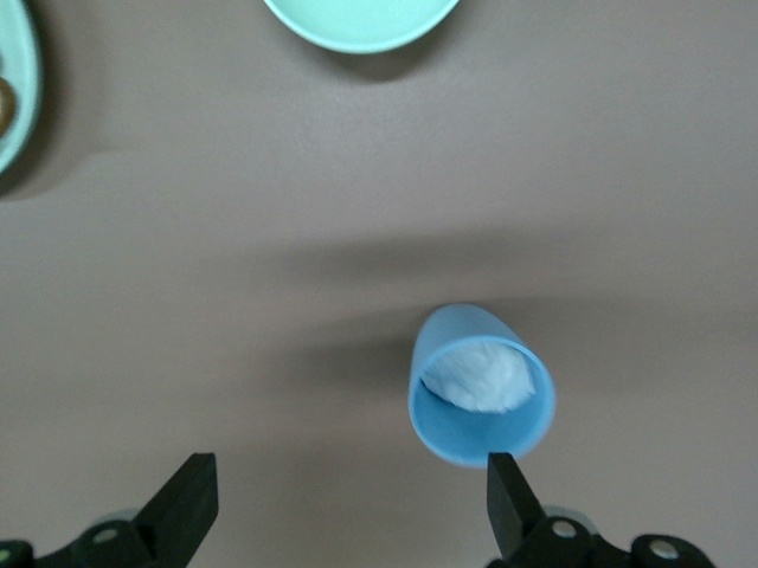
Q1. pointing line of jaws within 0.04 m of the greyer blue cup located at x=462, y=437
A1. no

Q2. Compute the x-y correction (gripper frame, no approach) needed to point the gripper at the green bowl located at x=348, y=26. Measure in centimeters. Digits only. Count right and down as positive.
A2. -1.1, -21.2

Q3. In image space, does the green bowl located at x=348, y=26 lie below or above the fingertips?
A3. above

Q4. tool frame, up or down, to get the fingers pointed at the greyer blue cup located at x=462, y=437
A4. down

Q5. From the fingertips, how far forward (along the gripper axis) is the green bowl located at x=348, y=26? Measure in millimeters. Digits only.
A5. 135

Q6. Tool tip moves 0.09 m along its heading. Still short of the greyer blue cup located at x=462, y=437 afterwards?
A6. yes

